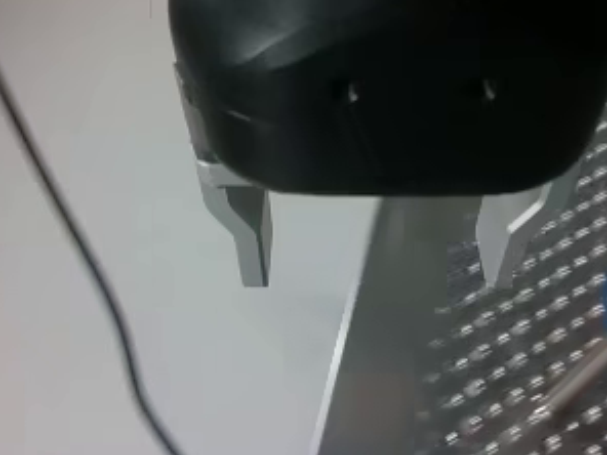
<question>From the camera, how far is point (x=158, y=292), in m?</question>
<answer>The camera is 0.356 m from point (x=158, y=292).</answer>
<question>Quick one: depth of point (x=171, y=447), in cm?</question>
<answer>31.2 cm from the camera.</answer>
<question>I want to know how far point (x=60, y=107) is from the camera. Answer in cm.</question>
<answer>Looks like 43.9 cm.</answer>
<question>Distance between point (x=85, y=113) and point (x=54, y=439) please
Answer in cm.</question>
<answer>Somewhere around 21.9 cm.</answer>
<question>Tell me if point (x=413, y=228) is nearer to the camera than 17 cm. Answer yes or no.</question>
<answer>No.</answer>
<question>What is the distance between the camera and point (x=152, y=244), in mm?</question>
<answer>It's about 374 mm away.</answer>
